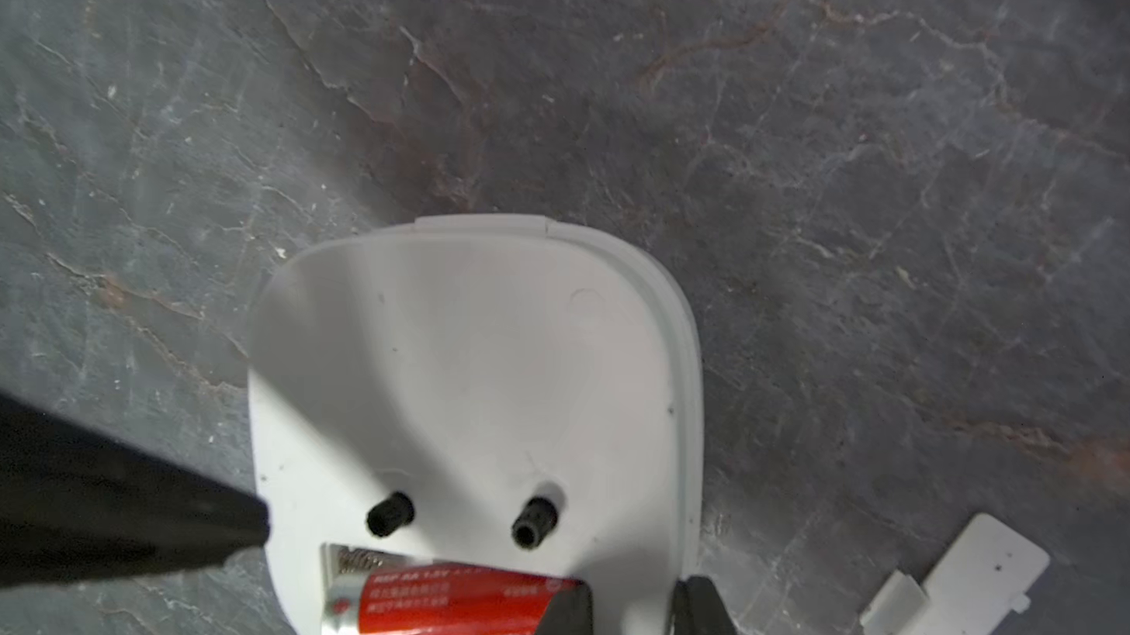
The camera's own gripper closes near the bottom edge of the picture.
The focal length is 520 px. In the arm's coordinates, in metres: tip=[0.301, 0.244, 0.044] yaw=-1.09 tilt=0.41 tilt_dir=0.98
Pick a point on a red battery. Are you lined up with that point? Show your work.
Red battery: at (439, 604)
Going straight down, the gripper lands at: (636, 626)
Error right in the picture ≈ -0.036 m
Error up in the picture ≈ 0.003 m
Picture right, in the arm's axes = (cos(yaw), sin(yaw)) = (cos(-1.09), sin(-1.09)) = (0.462, -0.887)
Picture up, in the arm's axes = (-sin(yaw), cos(yaw)) = (0.887, 0.462)
Move = error right × picture right + error up × picture up = -0.036 × (0.462, -0.887) + 0.003 × (0.887, 0.462) = (-0.014, 0.033) m
New position = tip + move = (0.301, 0.244) + (-0.014, 0.033) = (0.287, 0.277) m
Distance to move = √((-0.014)² + 0.033²) = 0.036 m
Lined up (within 0.02 m)? 0.036 ≥ 0.02, so no
